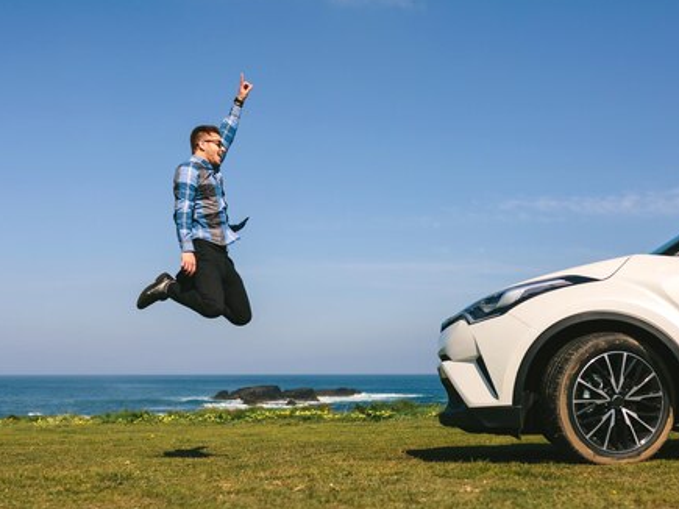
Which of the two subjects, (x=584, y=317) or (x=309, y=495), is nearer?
(x=309, y=495)

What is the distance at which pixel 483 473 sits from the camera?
5.79m

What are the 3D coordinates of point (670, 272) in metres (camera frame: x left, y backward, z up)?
(-2.38, -6.05, -0.13)

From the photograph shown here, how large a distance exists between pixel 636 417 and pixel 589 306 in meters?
0.85

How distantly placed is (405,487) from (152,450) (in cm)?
507

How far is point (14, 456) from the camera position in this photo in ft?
30.8

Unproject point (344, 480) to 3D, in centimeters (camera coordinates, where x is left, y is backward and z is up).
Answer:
(-3, -564, -150)

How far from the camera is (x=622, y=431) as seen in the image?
238 inches

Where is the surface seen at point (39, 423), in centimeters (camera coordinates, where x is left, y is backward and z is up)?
(596, -1697, -337)

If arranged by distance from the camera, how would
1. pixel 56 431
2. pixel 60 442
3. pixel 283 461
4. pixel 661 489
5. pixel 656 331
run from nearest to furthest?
pixel 661 489, pixel 656 331, pixel 283 461, pixel 60 442, pixel 56 431

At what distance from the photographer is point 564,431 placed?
19.6ft

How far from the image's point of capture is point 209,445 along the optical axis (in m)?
9.97

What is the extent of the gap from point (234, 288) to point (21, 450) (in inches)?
168

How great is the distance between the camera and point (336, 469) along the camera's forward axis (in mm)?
6284

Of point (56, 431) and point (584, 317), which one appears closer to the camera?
point (584, 317)

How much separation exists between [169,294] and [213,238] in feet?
2.15

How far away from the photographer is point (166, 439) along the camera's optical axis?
38.2ft

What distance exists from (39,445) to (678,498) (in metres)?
8.95

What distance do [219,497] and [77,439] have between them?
789cm

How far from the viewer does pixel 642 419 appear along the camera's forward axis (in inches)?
239

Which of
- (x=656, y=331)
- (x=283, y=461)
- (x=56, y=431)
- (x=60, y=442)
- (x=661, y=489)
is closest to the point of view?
(x=661, y=489)

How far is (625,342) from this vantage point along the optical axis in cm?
602

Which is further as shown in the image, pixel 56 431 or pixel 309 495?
pixel 56 431
